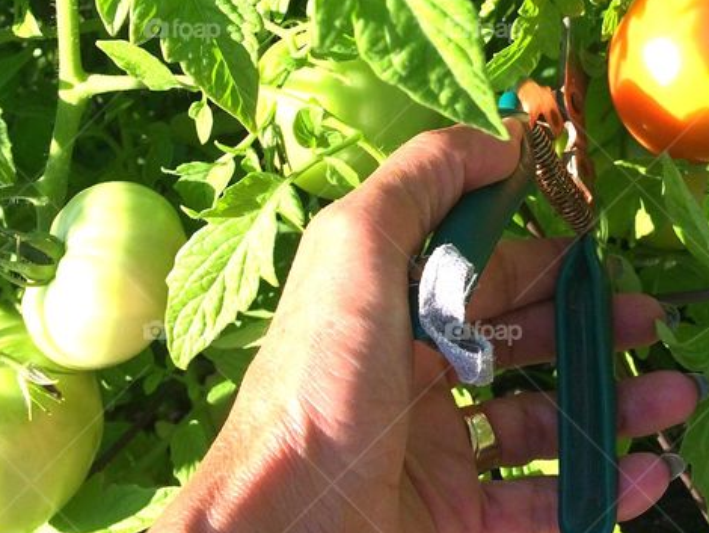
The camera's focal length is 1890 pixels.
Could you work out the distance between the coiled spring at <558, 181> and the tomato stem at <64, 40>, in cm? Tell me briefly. Straight line: 18.2 centimetres.
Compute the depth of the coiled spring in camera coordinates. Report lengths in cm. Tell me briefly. 65.5 centimetres, roughly.
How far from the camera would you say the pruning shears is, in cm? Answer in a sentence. Its depth is about 65.8 centimetres.
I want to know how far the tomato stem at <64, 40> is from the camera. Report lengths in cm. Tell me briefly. About 67.1 centimetres from the camera.
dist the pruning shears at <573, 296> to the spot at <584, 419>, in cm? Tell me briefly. Somewhere around 4.4 centimetres.
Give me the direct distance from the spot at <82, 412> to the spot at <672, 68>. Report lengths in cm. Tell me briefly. Around 24.9 centimetres.
